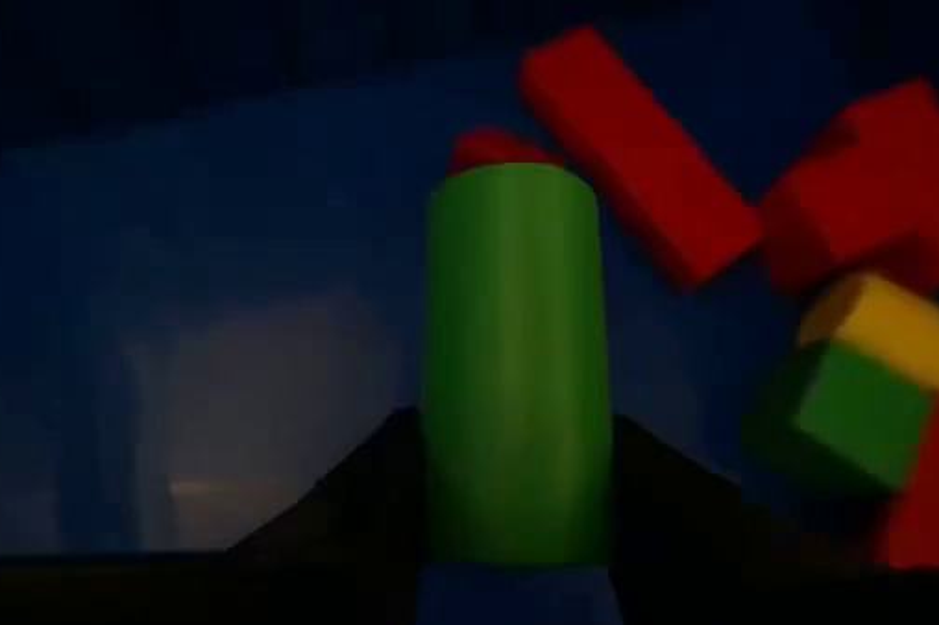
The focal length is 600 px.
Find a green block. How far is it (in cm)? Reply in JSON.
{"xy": [838, 418], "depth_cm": 14.7}
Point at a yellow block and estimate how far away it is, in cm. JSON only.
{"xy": [875, 315], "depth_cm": 15.4}
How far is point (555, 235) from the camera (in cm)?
9.1
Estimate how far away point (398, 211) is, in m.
0.186
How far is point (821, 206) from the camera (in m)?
0.169
